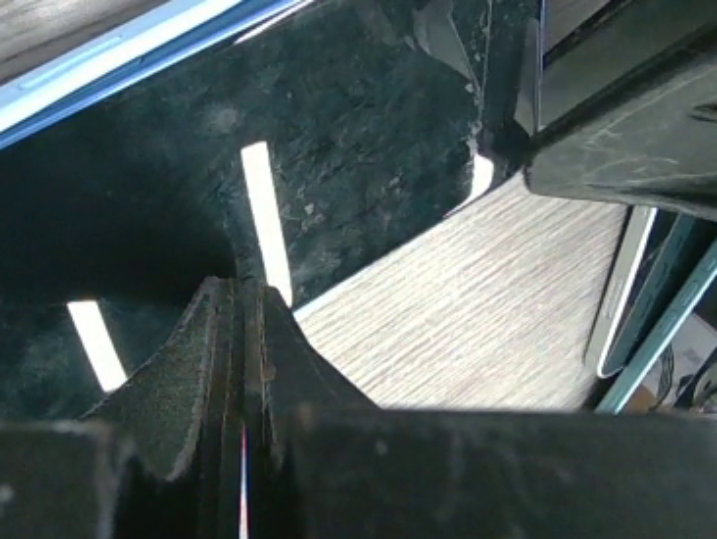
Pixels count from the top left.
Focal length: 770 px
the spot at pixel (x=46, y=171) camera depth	113mm
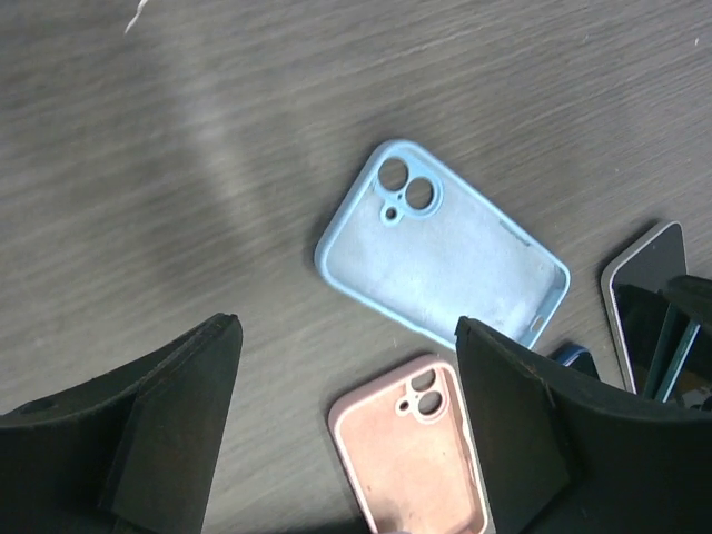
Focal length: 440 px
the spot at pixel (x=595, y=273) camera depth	287mm
